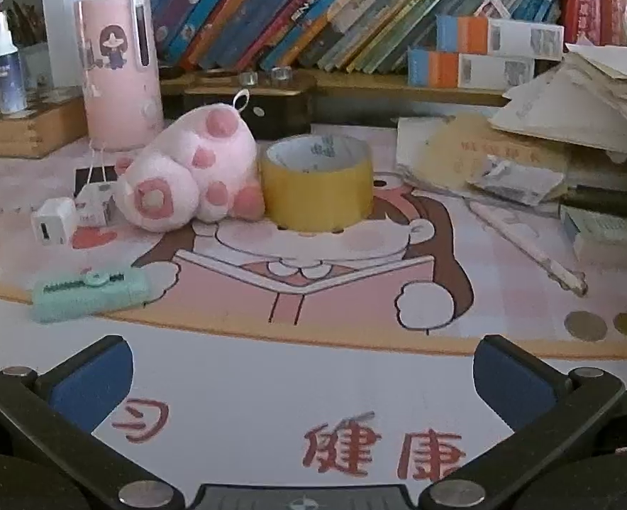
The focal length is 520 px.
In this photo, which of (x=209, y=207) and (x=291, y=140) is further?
(x=291, y=140)

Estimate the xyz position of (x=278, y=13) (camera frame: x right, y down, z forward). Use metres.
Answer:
(-0.043, -0.301, 0.614)

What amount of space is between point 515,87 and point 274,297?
0.398 metres

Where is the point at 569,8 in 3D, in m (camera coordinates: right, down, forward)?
(0.307, -0.284, 0.523)

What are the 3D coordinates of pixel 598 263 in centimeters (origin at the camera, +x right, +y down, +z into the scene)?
(18.4, 0.9, 30.5)

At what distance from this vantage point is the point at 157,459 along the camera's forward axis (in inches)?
7.73

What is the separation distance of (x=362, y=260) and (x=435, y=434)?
0.464 ft

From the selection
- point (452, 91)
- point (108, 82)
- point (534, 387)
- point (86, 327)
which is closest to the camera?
point (534, 387)

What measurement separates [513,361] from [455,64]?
1.670 ft

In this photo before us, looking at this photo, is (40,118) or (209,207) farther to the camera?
(40,118)

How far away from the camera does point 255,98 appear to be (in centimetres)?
50.8

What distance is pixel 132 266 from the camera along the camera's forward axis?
1.061 feet

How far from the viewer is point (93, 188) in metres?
0.398

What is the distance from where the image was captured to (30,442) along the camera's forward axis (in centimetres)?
6.6

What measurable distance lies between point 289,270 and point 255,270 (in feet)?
0.066

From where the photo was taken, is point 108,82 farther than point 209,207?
Yes

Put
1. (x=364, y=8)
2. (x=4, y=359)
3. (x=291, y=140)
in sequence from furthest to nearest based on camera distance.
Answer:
(x=364, y=8)
(x=291, y=140)
(x=4, y=359)

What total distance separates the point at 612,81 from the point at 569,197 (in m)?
0.102

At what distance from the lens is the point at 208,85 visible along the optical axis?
0.529 meters

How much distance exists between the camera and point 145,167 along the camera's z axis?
13.19 inches

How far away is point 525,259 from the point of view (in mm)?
319

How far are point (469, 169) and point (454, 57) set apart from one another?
185 mm

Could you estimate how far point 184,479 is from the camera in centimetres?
18.8
